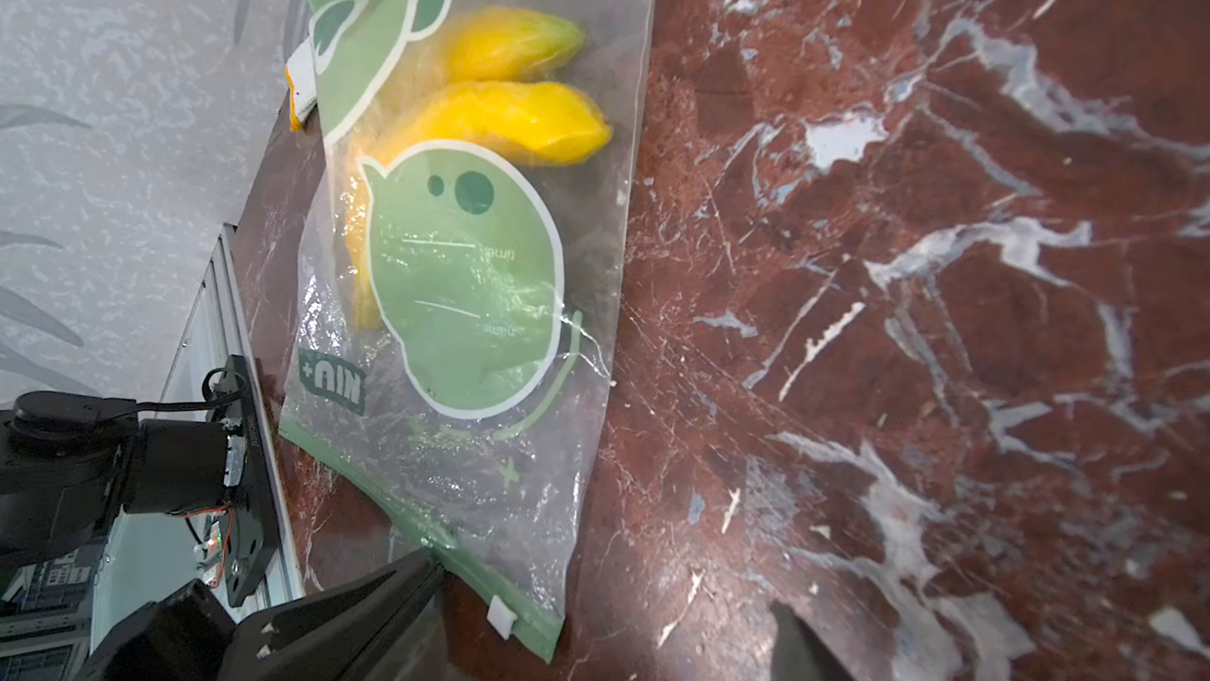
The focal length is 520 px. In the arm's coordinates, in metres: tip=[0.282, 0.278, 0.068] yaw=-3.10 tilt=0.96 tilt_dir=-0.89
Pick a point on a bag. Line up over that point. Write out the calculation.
Bag: pixel (445, 302)
Going straight down, the gripper lands at: (755, 587)
Offset right in the picture ≈ -0.117 m
Offset up in the picture ≈ 0.092 m
Picture right, in the arm's axes = (cos(yaw), sin(yaw)) = (cos(-3.10), sin(-3.10)) = (-0.999, -0.042)
Picture up, in the arm's axes = (-sin(yaw), cos(yaw)) = (0.042, -0.999)
Move = offset right × picture right + offset up × picture up = -0.117 × (-0.999, -0.042) + 0.092 × (0.042, -0.999) = (0.121, -0.087) m
Target = tip + move = (0.282, 0.278) + (0.121, -0.087) = (0.403, 0.191) m
Length of the move = √(0.121² + (-0.087)²) = 0.149 m
Lined up before moving (within 0.02 m)? 0.149 ≥ 0.02, so no
